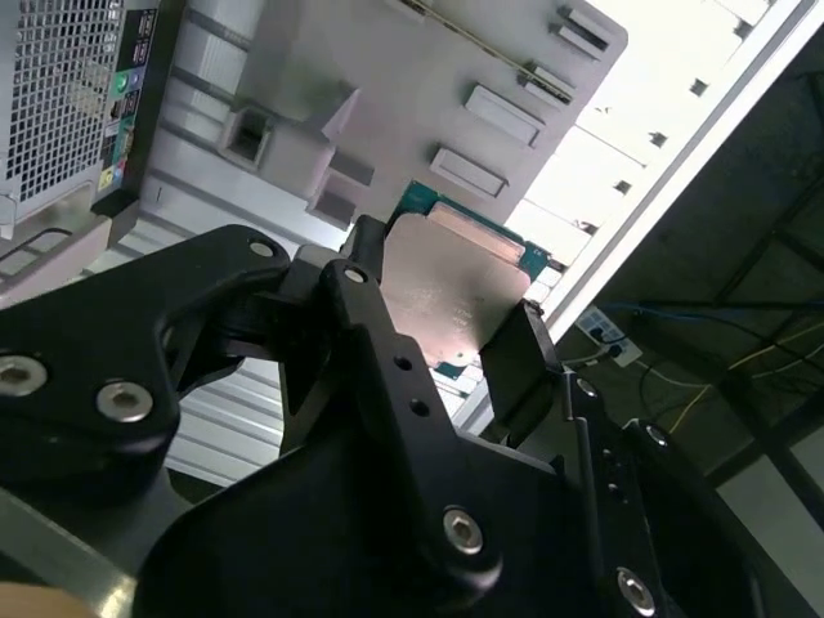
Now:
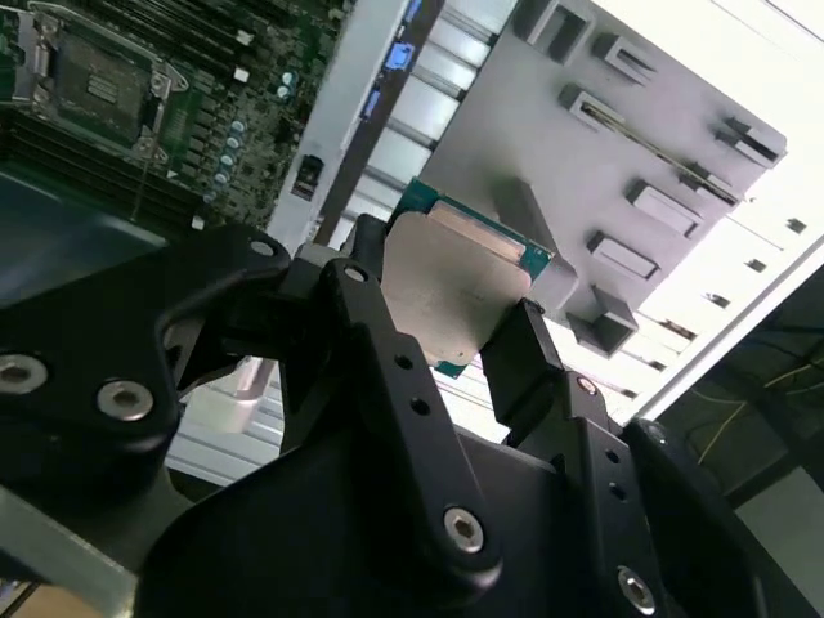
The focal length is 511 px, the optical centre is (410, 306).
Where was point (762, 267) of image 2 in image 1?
[628, 187]
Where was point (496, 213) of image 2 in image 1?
[324, 122]
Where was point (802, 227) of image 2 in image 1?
[663, 140]
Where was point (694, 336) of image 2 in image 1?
[565, 269]
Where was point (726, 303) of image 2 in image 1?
[595, 230]
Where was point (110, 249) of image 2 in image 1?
out of view
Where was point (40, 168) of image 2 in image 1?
out of view
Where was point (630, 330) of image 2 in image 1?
hidden
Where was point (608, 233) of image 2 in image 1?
[449, 145]
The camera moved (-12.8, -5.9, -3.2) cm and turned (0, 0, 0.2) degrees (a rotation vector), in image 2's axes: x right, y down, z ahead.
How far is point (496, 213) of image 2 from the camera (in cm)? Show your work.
In image 1: (324, 122)
Lens distortion: small
Without the rotation = (324, 122) rotated by (0, 0, -0.2) degrees = (323, 122)
Disparity in x = 323 − 496 = -173 px
Pixels from centre = 323 − 410 = -87 px
Depth = (focal length × move right − pixels from centre × move ahead) ÷ disparity = (511 × (-12.8) − (-87) × (-3.2)) ÷ (-173) = (-6540.8 − 278.4) ÷ (-173) = -6819.2 ÷ (-173) = 39.4 cm
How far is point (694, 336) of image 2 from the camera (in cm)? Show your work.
In image 1: (565, 269)
Lens distortion: small
Without the rotation = (565, 269) rotated by (0, 0, -0.2) degrees = (565, 268)
Disparity in x = 565 − 694 = -129 px
Pixels from centre = 565 − 410 = 155 px
Depth = (focal length × move right − pixels from centre × move ahead) ÷ disparity = (511 × (-12.8) − 155 × (-3.2)) ÷ (-129) = (-6540.8 − (-496)) ÷ (-129) = -6044.8 ÷ (-129) = 46.9 cm
